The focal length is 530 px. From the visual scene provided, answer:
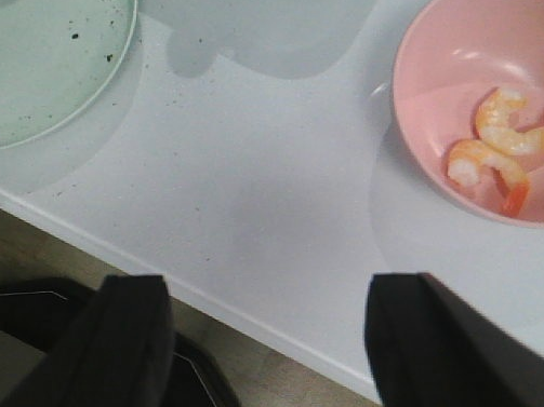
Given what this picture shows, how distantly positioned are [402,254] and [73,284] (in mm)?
875

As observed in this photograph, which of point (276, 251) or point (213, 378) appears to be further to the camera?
point (213, 378)

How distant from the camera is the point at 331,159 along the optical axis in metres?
0.315

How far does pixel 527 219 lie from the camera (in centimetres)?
27.2

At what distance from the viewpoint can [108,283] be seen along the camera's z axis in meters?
0.104

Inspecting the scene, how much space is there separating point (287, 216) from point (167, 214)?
0.227 ft

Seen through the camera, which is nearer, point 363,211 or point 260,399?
point 363,211

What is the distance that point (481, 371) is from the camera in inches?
3.12

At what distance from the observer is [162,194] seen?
30.7cm

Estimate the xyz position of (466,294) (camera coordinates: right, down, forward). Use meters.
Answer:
(0.108, 0.050, 0.302)

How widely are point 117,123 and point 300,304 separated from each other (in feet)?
0.495

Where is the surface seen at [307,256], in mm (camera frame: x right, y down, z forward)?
(20, 30, 303)

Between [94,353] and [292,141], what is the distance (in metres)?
0.242

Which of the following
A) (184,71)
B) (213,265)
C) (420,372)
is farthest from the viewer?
(184,71)

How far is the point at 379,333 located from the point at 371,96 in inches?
9.53

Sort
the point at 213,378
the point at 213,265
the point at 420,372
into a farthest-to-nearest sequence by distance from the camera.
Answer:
the point at 213,378 → the point at 213,265 → the point at 420,372

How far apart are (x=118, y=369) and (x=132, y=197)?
0.233 m

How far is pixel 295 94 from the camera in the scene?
322 millimetres

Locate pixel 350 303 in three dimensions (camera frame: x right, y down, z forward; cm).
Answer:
(4.4, 5.6, 29.9)

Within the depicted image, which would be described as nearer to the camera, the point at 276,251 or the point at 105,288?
the point at 105,288

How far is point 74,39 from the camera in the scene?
32.1 cm

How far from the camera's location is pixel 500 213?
0.294 meters

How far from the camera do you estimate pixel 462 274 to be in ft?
0.997
